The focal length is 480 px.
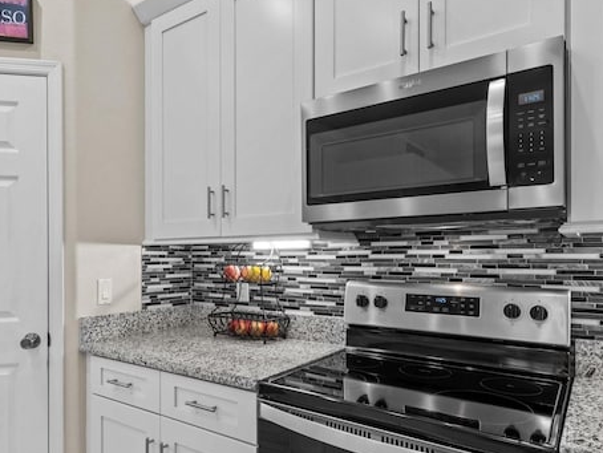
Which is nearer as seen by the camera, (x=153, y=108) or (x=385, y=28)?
(x=385, y=28)

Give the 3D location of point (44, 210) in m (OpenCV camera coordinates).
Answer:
(-1.13, -0.07, 2.08)

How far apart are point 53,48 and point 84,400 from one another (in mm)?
1561

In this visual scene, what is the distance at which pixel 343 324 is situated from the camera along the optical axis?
6.59 ft

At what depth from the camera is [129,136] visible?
2325mm

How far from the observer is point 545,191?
1283 mm

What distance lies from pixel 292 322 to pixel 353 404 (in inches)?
37.8

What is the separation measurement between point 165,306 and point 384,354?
121 cm

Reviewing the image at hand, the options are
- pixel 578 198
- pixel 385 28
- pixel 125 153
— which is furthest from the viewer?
pixel 125 153

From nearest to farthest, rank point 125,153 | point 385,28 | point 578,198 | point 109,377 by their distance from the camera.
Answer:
point 578,198 → point 385,28 → point 109,377 → point 125,153

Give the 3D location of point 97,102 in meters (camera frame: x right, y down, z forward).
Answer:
(-0.94, -0.56, 2.21)

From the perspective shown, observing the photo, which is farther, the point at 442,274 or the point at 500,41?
the point at 442,274

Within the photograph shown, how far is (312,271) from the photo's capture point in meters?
2.15

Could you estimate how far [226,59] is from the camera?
2.04 metres

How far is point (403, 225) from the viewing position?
1610 mm

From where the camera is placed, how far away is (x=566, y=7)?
4.39 ft

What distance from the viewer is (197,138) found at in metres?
2.14

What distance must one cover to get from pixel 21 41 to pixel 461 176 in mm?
1905

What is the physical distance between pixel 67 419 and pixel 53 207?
0.93 m

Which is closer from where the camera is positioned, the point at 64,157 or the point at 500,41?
the point at 500,41

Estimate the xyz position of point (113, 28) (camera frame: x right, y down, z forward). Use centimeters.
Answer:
(-88, -92, 228)

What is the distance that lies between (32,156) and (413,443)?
6.28ft

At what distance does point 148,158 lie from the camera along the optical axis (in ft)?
7.71
